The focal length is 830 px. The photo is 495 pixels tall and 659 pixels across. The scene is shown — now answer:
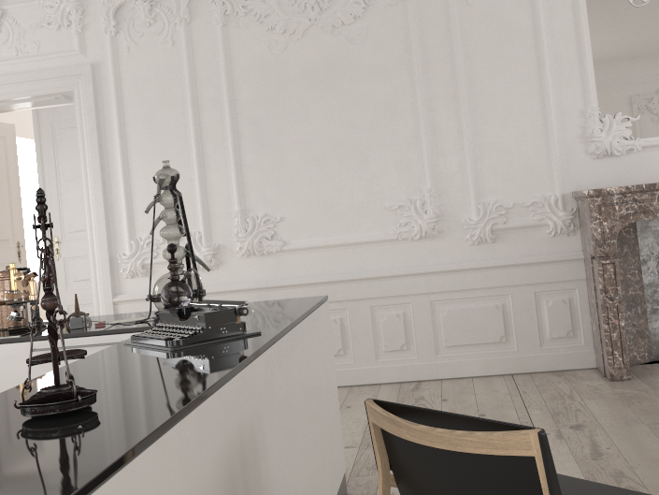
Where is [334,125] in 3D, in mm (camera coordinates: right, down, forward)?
(35, -894, 6036)

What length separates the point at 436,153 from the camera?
5947mm

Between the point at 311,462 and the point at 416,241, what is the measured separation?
10.5 feet

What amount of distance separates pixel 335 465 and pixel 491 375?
271 cm

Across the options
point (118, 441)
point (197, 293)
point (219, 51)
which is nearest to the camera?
point (118, 441)

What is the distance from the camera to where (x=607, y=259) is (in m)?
5.38

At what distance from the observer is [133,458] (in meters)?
1.41

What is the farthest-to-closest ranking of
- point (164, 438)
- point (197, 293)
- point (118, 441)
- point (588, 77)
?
point (588, 77)
point (197, 293)
point (164, 438)
point (118, 441)

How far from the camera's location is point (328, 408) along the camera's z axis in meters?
3.47

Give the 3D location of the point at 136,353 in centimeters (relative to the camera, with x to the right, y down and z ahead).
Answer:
(-58, 32, 252)

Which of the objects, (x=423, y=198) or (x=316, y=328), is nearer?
(x=316, y=328)

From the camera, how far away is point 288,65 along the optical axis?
19.9ft

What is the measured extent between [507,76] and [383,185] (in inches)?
46.3

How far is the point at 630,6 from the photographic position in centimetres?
572

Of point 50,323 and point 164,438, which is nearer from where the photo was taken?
point 164,438

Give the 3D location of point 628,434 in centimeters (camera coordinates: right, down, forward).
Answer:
(150, 93, 425)

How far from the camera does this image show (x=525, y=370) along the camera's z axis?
233 inches

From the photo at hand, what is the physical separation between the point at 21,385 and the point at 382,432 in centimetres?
93

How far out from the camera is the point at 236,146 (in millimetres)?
6129

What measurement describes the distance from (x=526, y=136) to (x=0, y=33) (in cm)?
412

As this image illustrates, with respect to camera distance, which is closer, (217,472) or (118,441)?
(118,441)

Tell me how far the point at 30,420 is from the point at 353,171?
4495 millimetres

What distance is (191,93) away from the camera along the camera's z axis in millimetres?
6137
